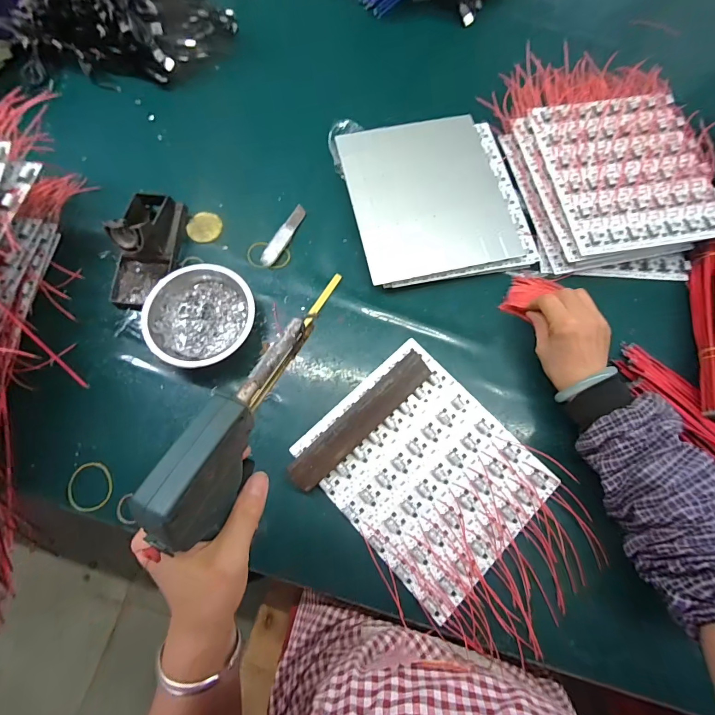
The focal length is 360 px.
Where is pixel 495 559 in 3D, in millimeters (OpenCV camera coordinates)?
(147, 216, 390)

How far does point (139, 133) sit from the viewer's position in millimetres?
552

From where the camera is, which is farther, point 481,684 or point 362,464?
point 362,464

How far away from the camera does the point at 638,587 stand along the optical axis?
0.391 metres

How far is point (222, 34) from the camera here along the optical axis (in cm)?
61.1

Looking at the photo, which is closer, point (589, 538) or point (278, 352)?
point (278, 352)

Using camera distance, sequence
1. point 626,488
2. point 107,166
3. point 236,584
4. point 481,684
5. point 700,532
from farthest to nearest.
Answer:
1. point 107,166
2. point 626,488
3. point 700,532
4. point 481,684
5. point 236,584

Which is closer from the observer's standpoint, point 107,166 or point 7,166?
point 7,166

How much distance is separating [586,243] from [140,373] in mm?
576

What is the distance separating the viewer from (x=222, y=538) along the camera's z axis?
24.0 cm

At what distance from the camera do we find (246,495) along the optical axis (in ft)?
0.844

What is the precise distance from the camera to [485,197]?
0.499 metres

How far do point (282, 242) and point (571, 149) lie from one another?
414 millimetres

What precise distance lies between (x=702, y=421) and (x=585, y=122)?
1.378 ft

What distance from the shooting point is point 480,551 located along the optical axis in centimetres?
39.1

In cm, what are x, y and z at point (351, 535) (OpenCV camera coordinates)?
(-0.7, 19.4, 39.7)

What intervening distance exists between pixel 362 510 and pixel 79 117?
0.713 metres

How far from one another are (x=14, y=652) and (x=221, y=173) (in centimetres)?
136.5

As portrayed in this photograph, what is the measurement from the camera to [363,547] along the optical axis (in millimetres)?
394

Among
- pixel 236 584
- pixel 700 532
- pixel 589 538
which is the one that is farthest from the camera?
pixel 589 538

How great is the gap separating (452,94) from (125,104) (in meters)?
0.513

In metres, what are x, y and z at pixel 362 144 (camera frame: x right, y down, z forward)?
(0.007, -0.301, 0.515)

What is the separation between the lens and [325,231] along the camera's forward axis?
1.672 ft
